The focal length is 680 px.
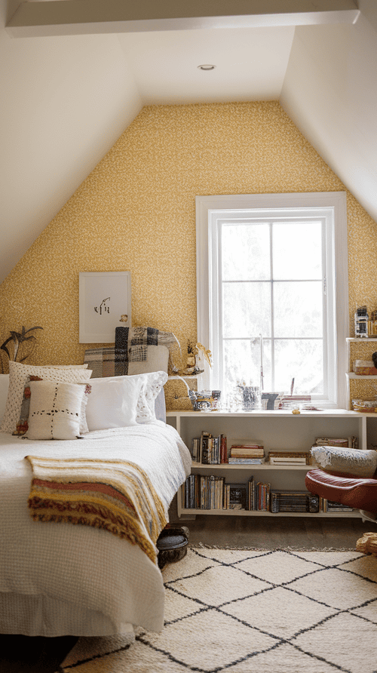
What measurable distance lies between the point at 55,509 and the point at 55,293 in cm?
274

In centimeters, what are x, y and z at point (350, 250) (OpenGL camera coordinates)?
(114, 61, -479)

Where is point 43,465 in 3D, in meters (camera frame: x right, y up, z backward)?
(-0.61, -0.54, -2.80)

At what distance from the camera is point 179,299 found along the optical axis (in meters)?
4.92

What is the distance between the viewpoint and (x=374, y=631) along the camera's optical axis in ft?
9.16

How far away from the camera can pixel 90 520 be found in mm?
2455

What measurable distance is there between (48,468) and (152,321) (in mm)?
2279

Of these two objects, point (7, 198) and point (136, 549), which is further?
point (7, 198)

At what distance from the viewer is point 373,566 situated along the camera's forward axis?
3578 mm

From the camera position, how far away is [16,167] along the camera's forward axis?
12.7 ft

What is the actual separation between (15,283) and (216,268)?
4.95 feet

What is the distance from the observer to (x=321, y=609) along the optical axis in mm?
3027

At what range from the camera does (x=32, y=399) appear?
12.8 ft

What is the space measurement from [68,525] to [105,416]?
5.05 feet

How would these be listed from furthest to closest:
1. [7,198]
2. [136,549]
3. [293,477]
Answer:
[293,477], [7,198], [136,549]

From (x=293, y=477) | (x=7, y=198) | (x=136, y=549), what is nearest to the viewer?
(x=136, y=549)

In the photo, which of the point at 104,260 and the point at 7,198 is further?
the point at 104,260

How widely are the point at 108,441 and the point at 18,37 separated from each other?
1.98 meters

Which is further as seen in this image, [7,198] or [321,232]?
[321,232]

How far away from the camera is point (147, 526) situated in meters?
2.78

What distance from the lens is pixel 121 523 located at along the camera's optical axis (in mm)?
2469

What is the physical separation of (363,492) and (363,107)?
6.39ft

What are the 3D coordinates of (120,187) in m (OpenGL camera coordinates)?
(-0.50, 1.10, -4.96)
